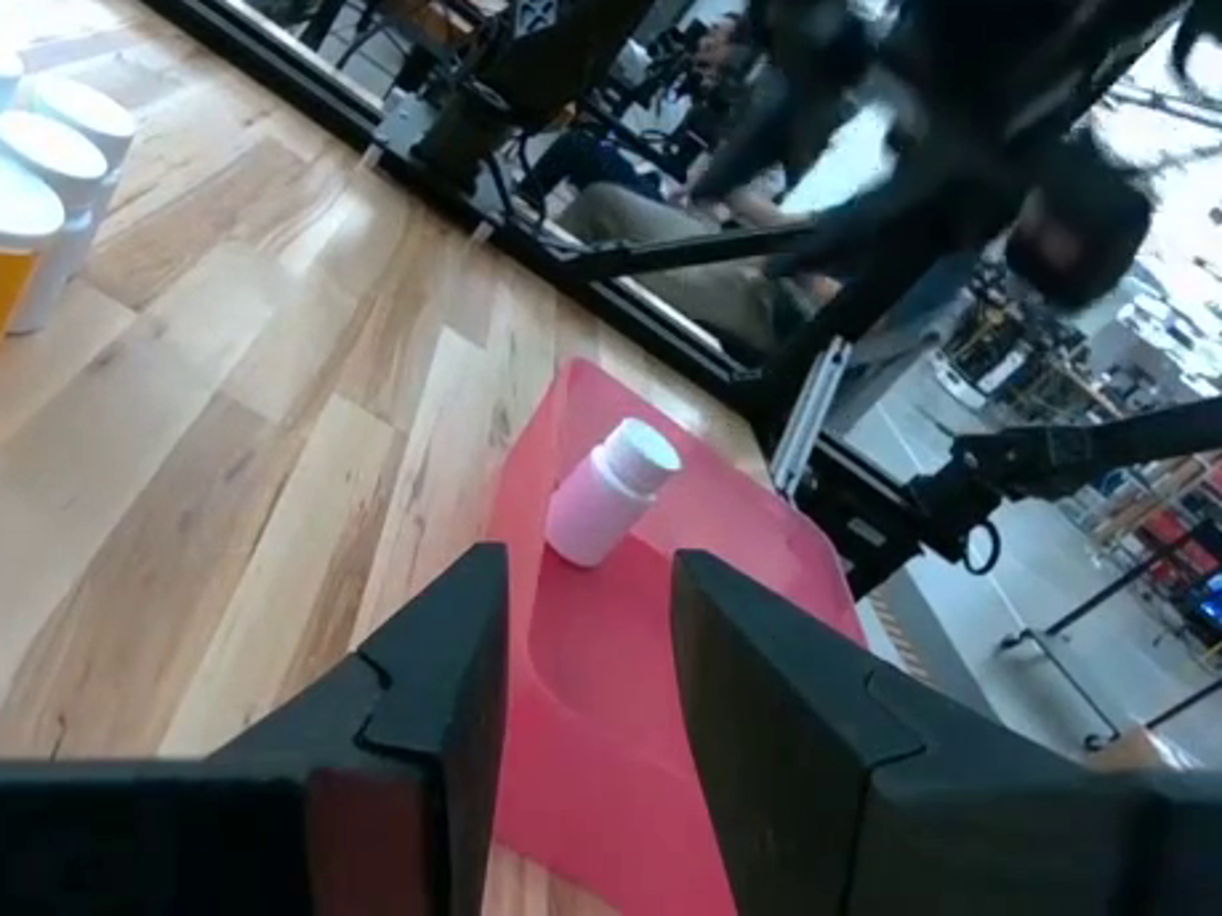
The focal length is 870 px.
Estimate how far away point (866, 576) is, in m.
0.949
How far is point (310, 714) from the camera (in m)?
0.065
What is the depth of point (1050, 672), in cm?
314.5
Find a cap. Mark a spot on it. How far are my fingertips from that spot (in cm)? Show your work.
Where the fingertips would meet: pixel (602, 595), depth ≈ 11.0 cm
Cap: pixel (33, 139), depth ≈ 29.1 cm
Forward = object depth - fingertip depth = 29.1 - 11.0 = 18.1 cm
Right of the fingertips ≈ -17.7 cm
Down from the fingertips ≈ -12.3 cm
Straight-line distance = √(forward² + right² + down²) = √(18.1² + (-17.7)² + (-12.3)²) = 28.1 cm
